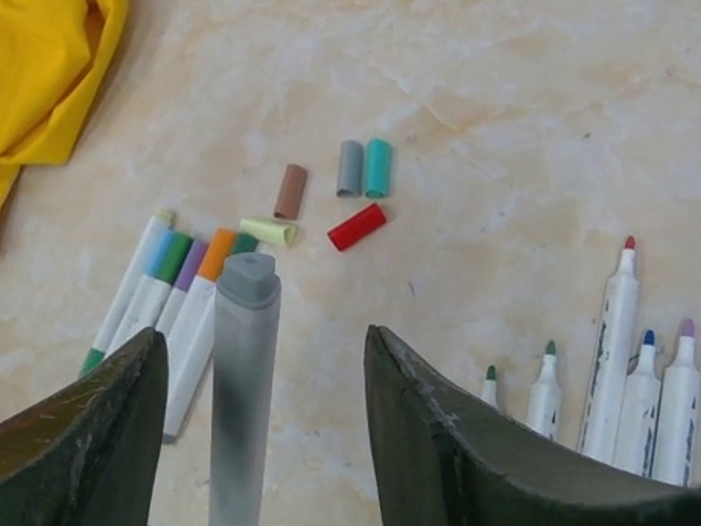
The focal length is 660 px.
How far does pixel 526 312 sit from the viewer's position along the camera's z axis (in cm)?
30.9

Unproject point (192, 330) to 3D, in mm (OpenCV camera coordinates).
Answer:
(-89, 38, 360)

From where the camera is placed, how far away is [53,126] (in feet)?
1.39

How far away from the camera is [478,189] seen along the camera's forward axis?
0.34m

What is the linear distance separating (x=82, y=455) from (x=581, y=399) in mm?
250

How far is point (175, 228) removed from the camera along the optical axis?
0.40 m

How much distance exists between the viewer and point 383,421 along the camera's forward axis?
0.12 meters

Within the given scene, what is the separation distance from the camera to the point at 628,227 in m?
0.31

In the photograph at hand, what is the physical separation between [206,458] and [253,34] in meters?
0.27

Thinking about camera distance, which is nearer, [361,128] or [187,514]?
[187,514]

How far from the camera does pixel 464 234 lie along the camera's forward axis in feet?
1.08

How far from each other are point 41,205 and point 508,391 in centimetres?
33.5

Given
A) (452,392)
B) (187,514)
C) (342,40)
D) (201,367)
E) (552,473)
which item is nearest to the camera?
(552,473)

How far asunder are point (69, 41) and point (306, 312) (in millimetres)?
245

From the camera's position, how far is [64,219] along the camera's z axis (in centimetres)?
43.1

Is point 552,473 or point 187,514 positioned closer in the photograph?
point 552,473

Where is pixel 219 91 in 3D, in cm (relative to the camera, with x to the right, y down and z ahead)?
(-8.5, -11.1, 41.8)

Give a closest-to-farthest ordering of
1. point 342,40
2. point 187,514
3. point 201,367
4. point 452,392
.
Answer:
1. point 452,392
2. point 187,514
3. point 201,367
4. point 342,40

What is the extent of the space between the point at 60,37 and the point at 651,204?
36.4 cm

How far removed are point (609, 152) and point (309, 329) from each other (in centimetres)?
16.8

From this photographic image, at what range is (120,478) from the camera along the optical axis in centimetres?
9.7

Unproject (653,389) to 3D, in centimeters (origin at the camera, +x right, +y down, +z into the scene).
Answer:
(11.9, 5.0, 27.4)
